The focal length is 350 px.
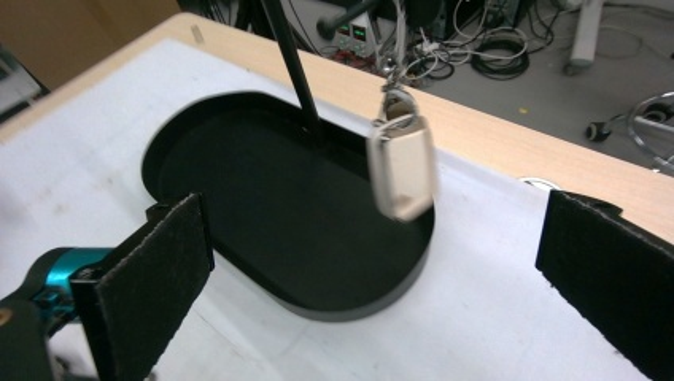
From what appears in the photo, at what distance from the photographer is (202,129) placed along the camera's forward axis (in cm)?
38.7

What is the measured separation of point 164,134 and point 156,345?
33.9cm

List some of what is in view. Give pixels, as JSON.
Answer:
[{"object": "key fob", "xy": [402, 165]}]

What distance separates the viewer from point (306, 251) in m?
0.282

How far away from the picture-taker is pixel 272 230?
0.979ft

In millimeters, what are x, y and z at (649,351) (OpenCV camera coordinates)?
(60, 31, 66)

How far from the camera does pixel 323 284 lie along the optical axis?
26.3cm

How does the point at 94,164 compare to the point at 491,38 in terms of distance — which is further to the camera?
the point at 491,38

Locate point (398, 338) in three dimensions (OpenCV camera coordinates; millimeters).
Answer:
(42, 102, 235)

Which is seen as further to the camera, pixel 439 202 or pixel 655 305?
pixel 439 202

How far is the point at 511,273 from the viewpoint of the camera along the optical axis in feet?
0.817

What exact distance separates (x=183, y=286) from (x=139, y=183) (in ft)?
1.083

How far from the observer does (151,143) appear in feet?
1.143

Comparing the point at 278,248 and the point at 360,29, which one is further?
the point at 360,29

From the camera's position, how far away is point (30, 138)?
1.425 feet

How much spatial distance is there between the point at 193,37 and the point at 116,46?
1401mm

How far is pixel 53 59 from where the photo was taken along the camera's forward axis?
146.6 centimetres

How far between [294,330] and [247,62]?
0.382 meters
